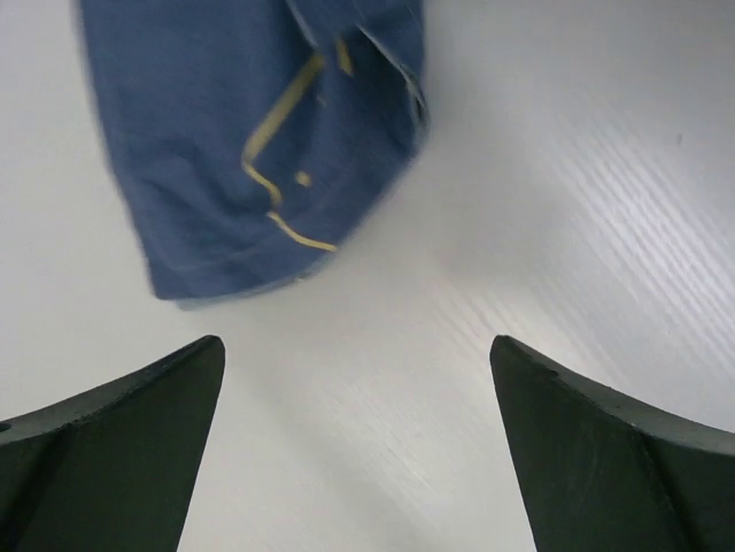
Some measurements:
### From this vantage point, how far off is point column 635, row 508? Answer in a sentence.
By my estimate, point column 635, row 508 is 2.8 inches from the camera.

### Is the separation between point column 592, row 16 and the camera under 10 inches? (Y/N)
Y

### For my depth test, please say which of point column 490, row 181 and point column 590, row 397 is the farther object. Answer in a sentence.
Comparing how far point column 490, row 181 and point column 590, row 397 are from the camera, the farther is point column 490, row 181.

